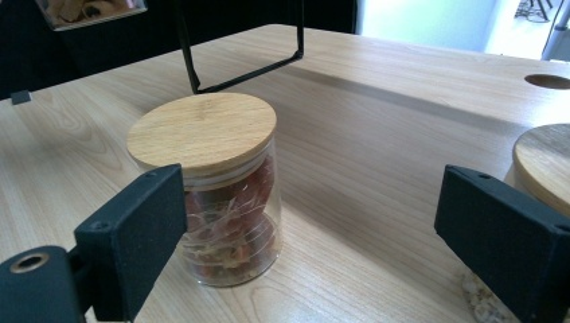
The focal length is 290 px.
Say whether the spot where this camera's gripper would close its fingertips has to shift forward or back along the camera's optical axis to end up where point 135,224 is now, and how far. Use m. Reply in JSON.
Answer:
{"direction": "back", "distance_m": 0.043}

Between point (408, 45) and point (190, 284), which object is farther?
point (408, 45)

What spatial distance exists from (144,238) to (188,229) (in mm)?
60

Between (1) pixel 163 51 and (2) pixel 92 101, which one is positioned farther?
(1) pixel 163 51

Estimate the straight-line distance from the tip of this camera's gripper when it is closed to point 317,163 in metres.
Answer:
0.134

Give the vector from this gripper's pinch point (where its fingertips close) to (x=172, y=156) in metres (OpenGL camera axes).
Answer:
(-0.053, 0.010, -0.002)

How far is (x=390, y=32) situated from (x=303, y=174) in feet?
5.833

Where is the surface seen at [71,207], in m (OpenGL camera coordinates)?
(-0.160, -0.035, -0.219)

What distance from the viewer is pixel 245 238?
141 millimetres

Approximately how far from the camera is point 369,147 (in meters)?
0.260

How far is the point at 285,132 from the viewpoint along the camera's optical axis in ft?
0.943

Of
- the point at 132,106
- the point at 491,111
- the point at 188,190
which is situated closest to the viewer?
the point at 188,190

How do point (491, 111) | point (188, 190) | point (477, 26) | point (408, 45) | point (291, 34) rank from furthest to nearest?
point (477, 26), point (291, 34), point (408, 45), point (491, 111), point (188, 190)

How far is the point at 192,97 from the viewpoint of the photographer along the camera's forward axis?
15.8 centimetres

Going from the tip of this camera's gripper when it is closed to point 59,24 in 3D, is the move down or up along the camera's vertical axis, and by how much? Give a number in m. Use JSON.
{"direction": "up", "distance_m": 0.100}

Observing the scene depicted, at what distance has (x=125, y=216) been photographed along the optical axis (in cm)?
6.7

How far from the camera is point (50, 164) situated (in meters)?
0.267

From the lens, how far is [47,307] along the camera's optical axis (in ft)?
0.157

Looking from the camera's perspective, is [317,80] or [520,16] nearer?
[317,80]

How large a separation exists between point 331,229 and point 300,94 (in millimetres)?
211

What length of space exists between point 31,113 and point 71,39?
86.1 centimetres

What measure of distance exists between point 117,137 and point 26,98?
0.740 feet

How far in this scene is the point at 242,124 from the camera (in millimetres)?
131

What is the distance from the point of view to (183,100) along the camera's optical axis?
15.6 cm

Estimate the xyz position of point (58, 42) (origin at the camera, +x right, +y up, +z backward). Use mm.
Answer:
(-770, 410, -990)

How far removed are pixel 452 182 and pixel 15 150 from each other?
1.251 ft

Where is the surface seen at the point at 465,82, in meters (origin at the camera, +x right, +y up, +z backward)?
(0.226, 0.098, -0.359)
